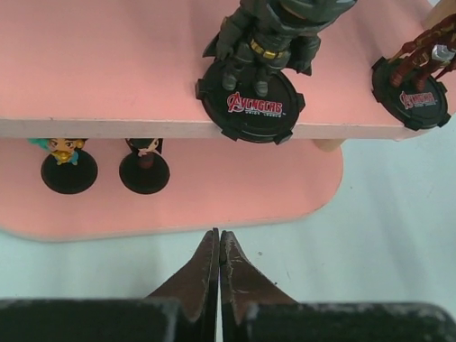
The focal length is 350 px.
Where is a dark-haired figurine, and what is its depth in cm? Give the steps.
Position in the image: (144, 171)
Edges: (120, 166), (168, 166)
Size in pixels = 168 - 120 = 48 px
Physical size ~ 4.4 cm
Depth = focal length * physical size / size in pixels = 350 * 4.4 / 48 = 32.1 cm
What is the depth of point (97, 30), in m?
0.177
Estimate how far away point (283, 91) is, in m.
0.192
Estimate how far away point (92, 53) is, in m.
0.170
